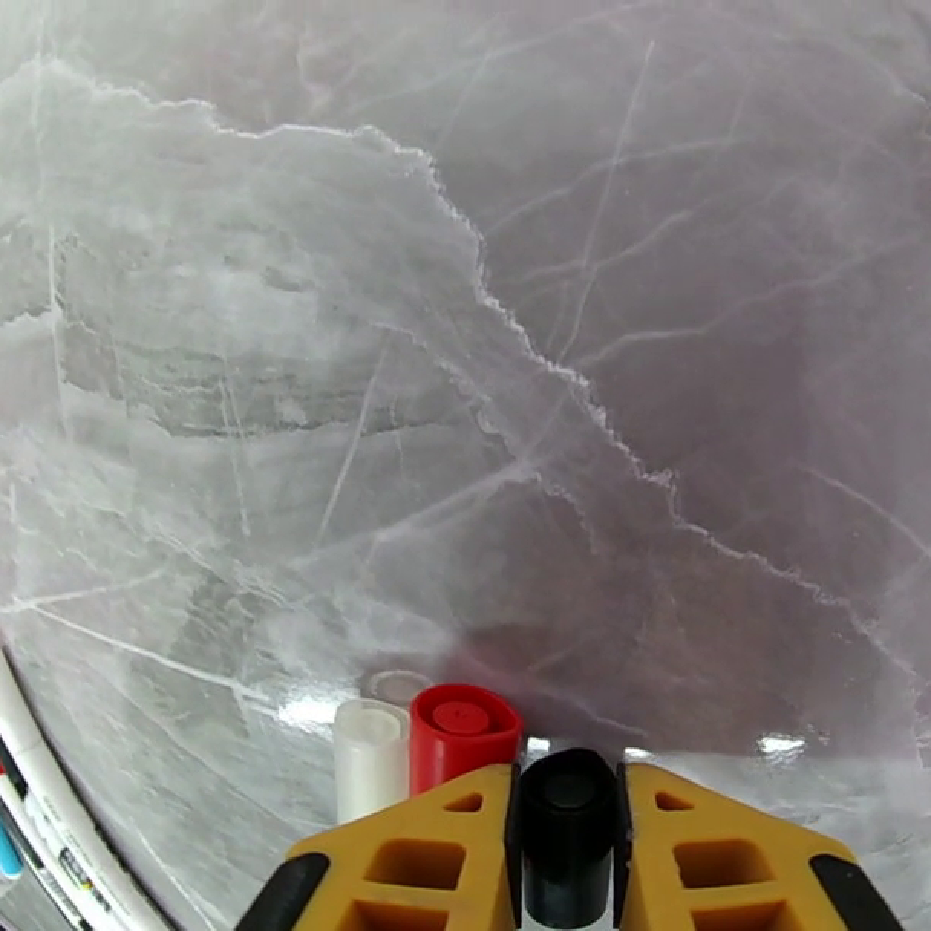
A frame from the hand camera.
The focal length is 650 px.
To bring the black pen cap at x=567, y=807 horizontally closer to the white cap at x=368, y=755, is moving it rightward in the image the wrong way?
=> yes
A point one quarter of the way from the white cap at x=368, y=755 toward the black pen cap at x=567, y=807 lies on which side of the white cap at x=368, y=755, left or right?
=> right
